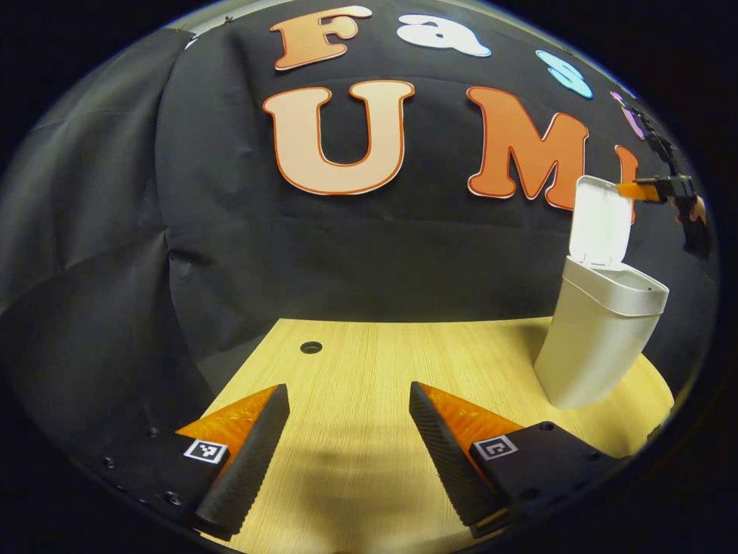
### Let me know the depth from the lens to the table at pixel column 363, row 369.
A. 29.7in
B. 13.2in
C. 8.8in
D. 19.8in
D

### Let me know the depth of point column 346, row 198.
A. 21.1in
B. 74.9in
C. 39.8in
A

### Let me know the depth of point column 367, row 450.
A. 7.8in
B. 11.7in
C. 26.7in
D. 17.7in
B

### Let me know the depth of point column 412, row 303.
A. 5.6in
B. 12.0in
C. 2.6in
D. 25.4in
D

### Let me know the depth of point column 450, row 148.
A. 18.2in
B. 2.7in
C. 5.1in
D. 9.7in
A

